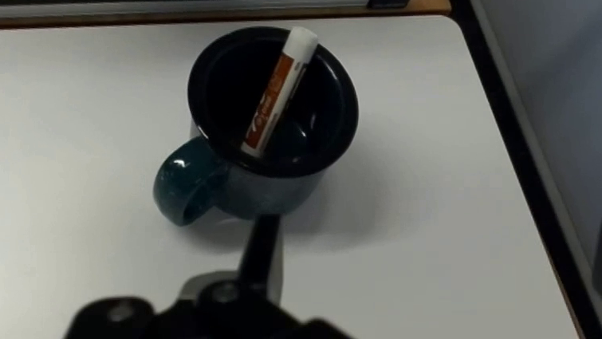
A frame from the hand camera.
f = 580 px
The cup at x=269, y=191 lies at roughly 357 millimeters from the camera.
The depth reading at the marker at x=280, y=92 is 366 millimeters.
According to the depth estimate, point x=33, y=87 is 423 millimeters from the camera.
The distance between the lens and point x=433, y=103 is 492 millimeters.
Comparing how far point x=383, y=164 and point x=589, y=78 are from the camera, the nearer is point x=383, y=164.
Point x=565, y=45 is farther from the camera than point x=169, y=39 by 859 millimeters.
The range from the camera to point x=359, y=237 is 426 millimeters.
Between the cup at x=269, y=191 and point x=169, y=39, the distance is 177 millimeters.
